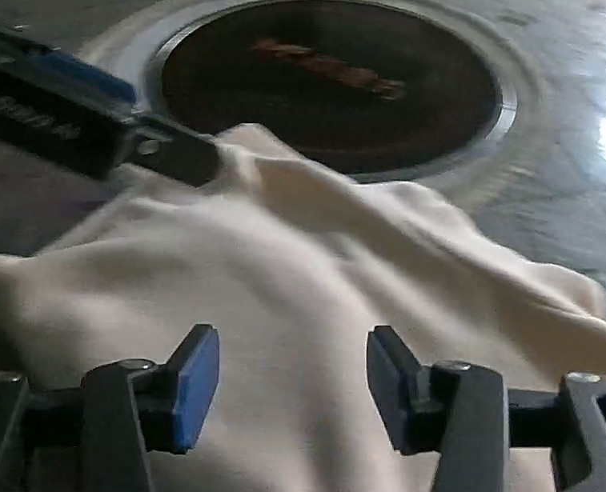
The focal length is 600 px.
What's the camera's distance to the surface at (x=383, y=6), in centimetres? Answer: 45 centimetres.
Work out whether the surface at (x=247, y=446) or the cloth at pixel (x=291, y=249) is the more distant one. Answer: The cloth at pixel (x=291, y=249).
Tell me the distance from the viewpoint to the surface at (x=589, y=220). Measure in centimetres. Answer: 28 centimetres.
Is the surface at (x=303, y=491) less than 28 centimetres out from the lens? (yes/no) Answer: Yes.
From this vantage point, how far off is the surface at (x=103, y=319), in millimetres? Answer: 196 millimetres.
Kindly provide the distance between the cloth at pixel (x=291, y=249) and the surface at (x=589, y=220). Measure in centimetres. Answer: 16 centimetres.
